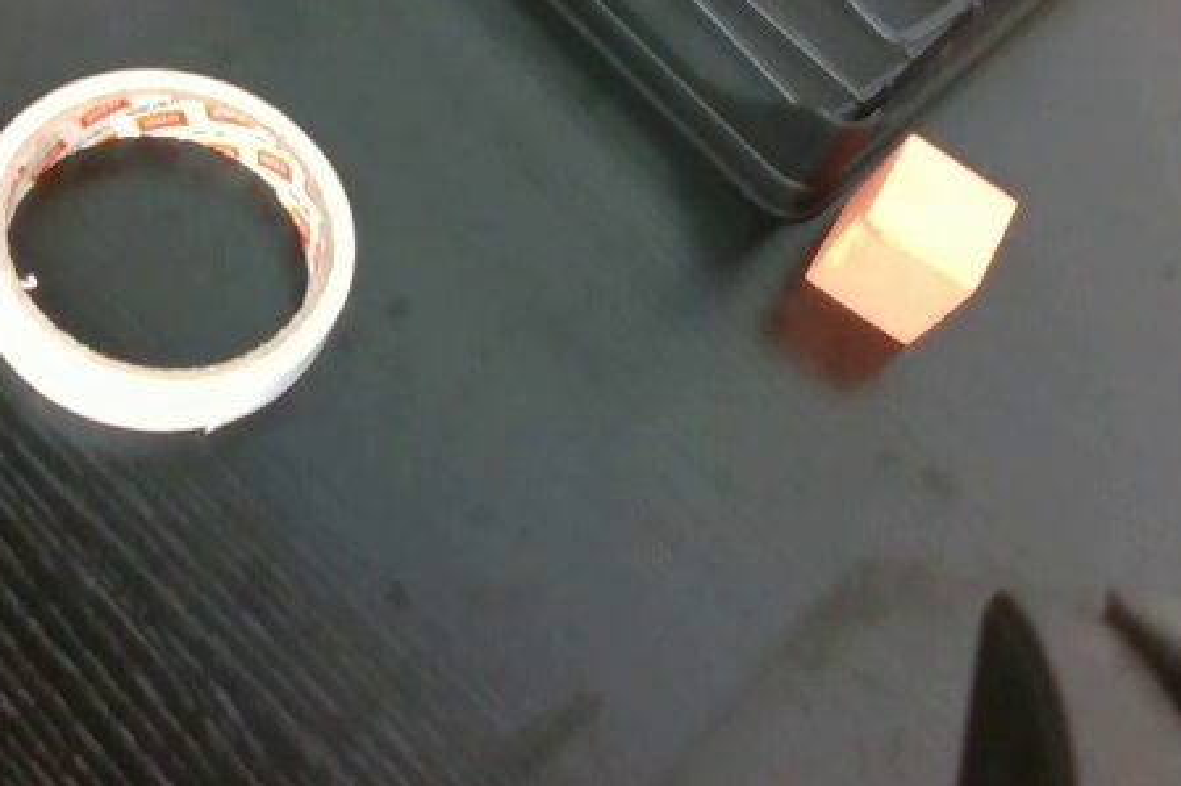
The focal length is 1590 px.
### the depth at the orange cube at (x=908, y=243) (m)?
0.437

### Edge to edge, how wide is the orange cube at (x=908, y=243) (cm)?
4.1

